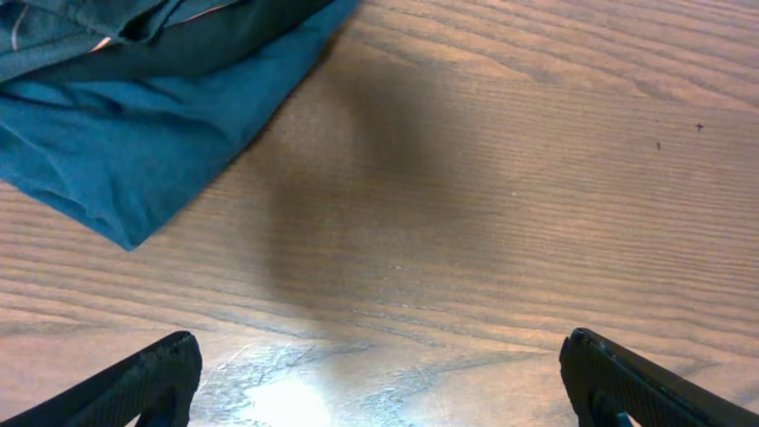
- how about the navy garment at column 131, row 131, up or down from the gripper axis in the gripper cam?
a: down
b: up
- b
- How far do the fingertips need to slide left or right to match up with the navy garment at column 131, row 131?
a: 115 mm to the left
b: 115 mm to the right
- a
- Distance from the jaw tips to the navy garment at column 131, row 131 along the approach axis?
a: 223 mm
b: 1049 mm
c: 103 mm
d: 484 mm
- c
